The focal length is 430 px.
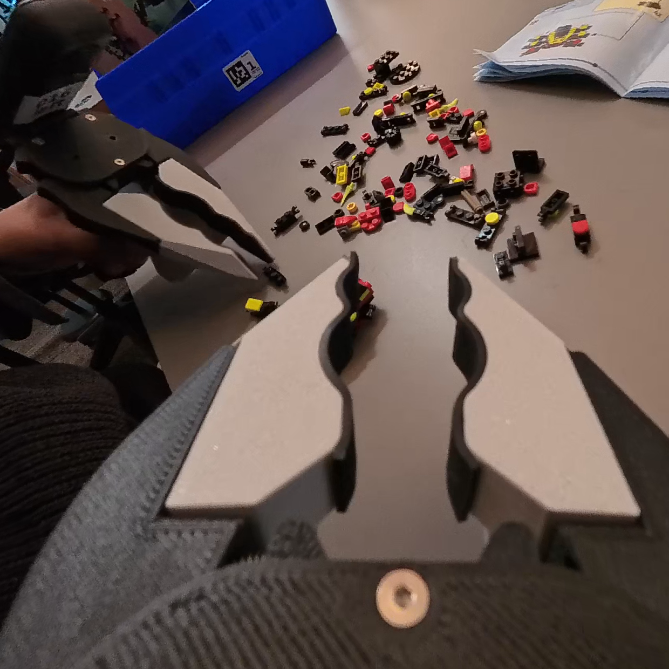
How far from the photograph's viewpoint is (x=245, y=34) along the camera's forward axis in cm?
49.1

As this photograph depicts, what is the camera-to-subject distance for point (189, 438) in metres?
0.08

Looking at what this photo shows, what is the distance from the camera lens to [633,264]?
18.9cm

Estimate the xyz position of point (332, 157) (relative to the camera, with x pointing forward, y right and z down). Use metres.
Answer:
(0.375, 0.001, -0.159)

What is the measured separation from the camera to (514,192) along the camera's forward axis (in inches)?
9.63

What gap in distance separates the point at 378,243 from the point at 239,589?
0.25 m

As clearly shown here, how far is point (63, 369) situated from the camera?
316 millimetres

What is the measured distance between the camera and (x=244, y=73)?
1.702ft

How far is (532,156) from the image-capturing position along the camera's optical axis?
0.24m

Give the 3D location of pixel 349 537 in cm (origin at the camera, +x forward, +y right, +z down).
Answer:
(20.0, 0.9, 8.7)

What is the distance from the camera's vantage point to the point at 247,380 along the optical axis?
0.295 feet
